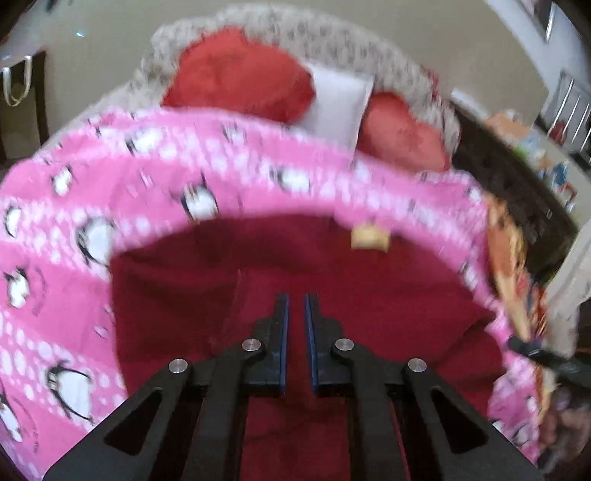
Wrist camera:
(1) How far back from the lens is point <415, 117>? No need to be exact. Reply in plain English.
Solution: The depth of point <415, 117> is 30 inches.
(2) Estimate depth: point <252, 210>. No need to be exact. Reply in plain English.
Solution: From where the picture was taken, point <252, 210> is about 9 inches away.
(3) Depth-wise, point <195, 60> or point <105, 336>: which comes first? Reply in plain English.
Solution: Of the two, point <195, 60> and point <105, 336>, the one nearest the camera is point <105, 336>.
(4) For point <137, 189> and point <471, 225>, which is farther from the camera? Reply in plain English.
Solution: When point <137, 189> and point <471, 225> are compared by camera distance, the farther is point <471, 225>.
(5) Say the depth of point <249, 53>. No need to be exact. Reply in plain English.
Solution: The image puts point <249, 53> at a depth of 18 inches.
(6) I need the actual distance from point <105, 336> to point <471, 225>, not the on-screen one. No need to be exact. Reply in plain English.
Solution: The segment joining point <105, 336> and point <471, 225> has a length of 24 inches.
